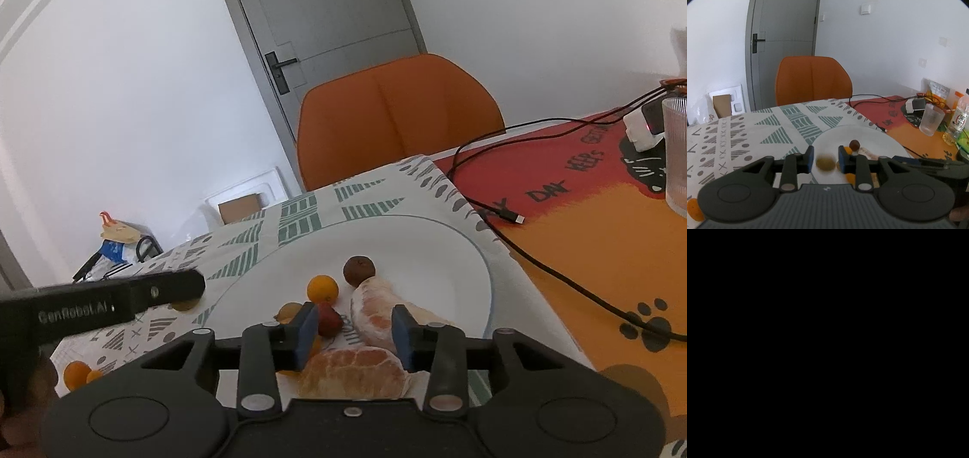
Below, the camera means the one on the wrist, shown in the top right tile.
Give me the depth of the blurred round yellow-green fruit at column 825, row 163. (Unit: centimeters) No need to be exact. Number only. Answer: 13
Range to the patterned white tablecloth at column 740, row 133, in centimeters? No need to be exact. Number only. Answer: 29
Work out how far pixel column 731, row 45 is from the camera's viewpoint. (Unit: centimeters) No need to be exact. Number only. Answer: 99
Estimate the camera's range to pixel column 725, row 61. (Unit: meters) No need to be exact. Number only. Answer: 1.03
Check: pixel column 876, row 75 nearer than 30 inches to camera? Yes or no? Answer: No.
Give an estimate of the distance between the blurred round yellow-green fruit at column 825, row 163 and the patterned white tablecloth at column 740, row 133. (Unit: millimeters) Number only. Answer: 277
